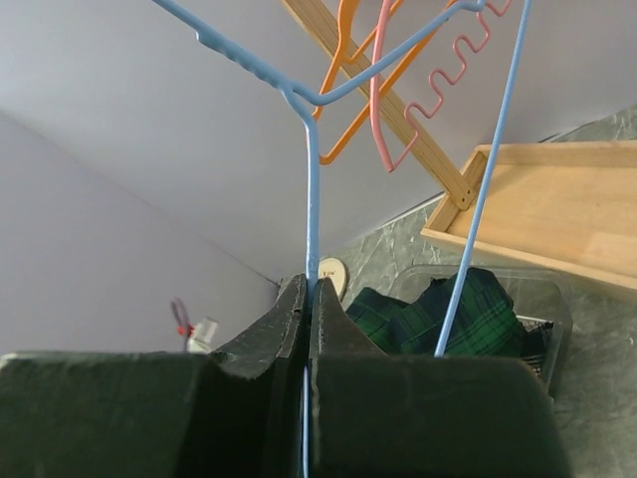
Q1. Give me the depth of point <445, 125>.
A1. about 81.2 centimetres

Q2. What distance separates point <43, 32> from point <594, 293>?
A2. about 106.0 centimetres

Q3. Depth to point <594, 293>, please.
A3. about 54.9 centimetres

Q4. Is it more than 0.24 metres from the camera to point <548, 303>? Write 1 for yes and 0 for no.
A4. 1

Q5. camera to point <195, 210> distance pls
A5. about 108.1 centimetres

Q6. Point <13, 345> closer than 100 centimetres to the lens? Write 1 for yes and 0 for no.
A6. 1

